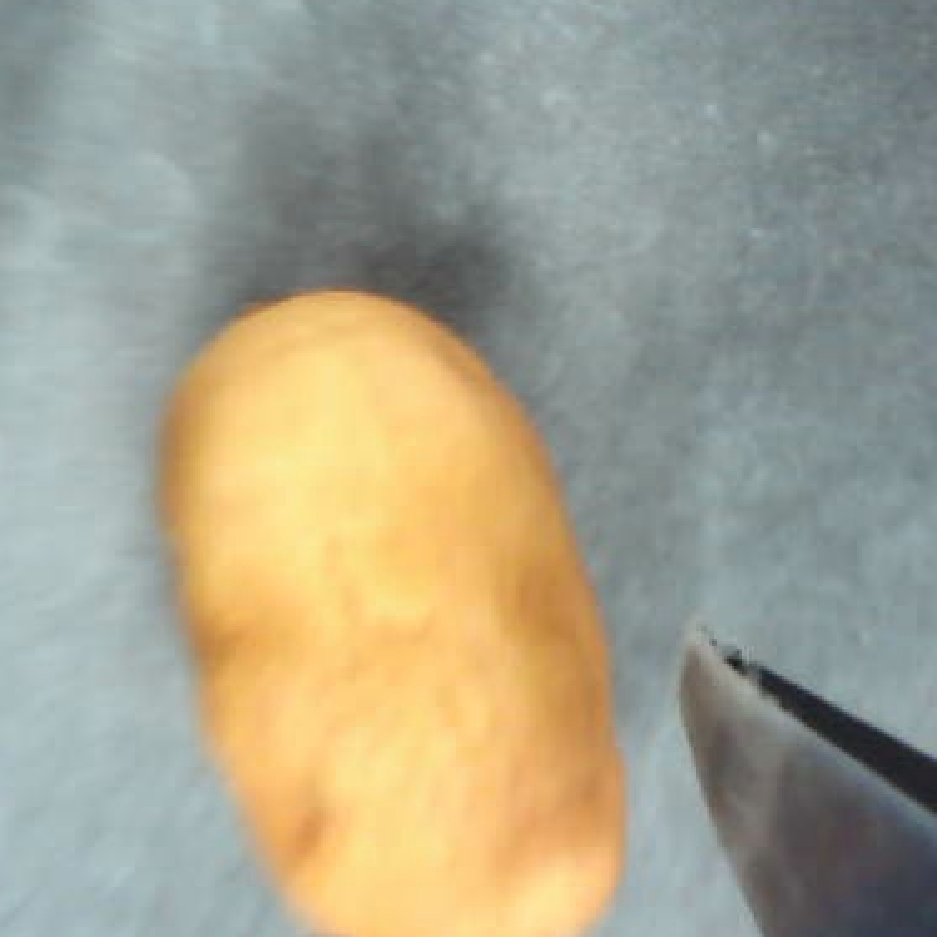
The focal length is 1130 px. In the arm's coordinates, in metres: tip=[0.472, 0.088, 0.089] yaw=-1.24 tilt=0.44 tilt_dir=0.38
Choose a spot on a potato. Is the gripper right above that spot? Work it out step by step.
Potato: pixel (387, 622)
Going straight down, the gripper lands at: (325, 693)
Offset right in the image ≈ 0.007 m
Offset up in the image ≈ 0.008 m
Image right, in the arm's axes = (cos(yaw), sin(yaw)) = (cos(-1.24), sin(-1.24)) = (0.325, -0.946)
Image up, in the arm's axes = (-sin(yaw), cos(yaw)) = (0.946, 0.325)
Move = offset right · image right + offset up · image up = 0.007 · (0.325, -0.946) + 0.008 · (0.946, 0.325) = (0.010, -0.004) m
New position = tip + move = (0.472, 0.088) + (0.010, -0.004) = (0.482, 0.084) m
Distance to move = √(0.010² + (-0.004)²) = 0.011 m
Lined up (within 0.02 m)? 0.011 < 0.02, so yes
